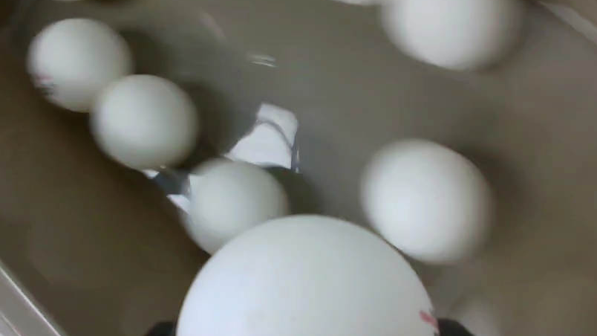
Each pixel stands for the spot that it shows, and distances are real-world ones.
distance pixel (99,63) to pixel (61,297) ... 11.5 cm.
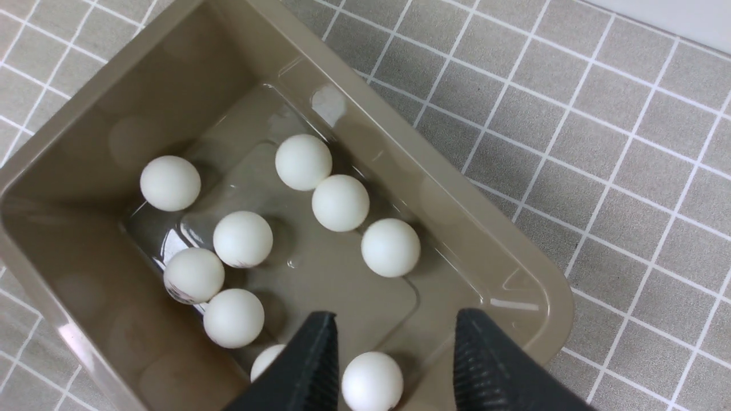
distance the box near (556,314) to pixel (432,46) ... 23.3 cm.
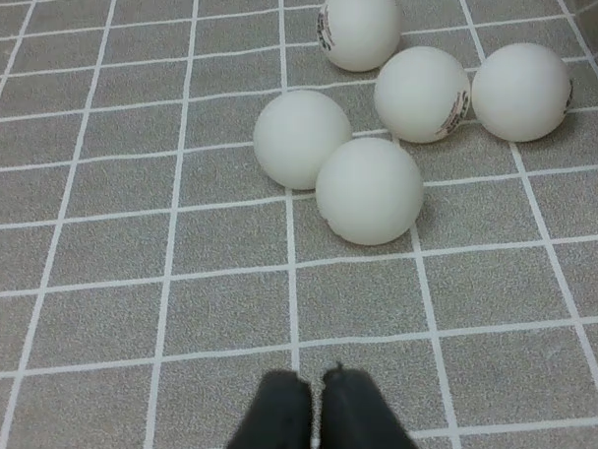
distance pixel (523,88) to pixel (179,31) ... 19.1 cm.
